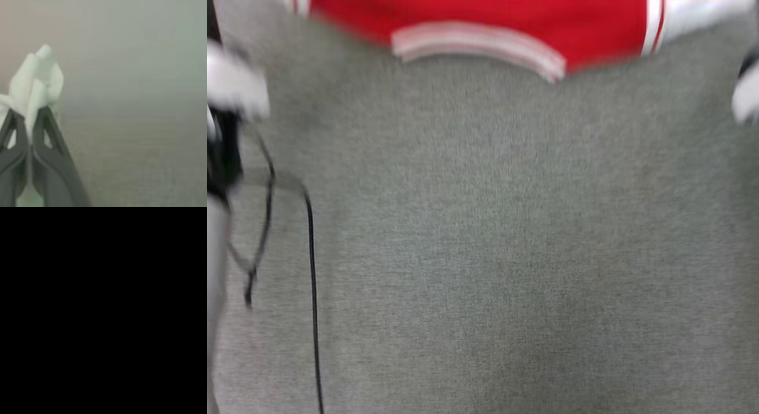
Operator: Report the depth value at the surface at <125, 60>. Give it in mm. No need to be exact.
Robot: about 393 mm
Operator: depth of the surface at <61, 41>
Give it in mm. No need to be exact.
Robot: about 364 mm
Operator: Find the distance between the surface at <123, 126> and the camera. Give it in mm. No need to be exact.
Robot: about 277 mm
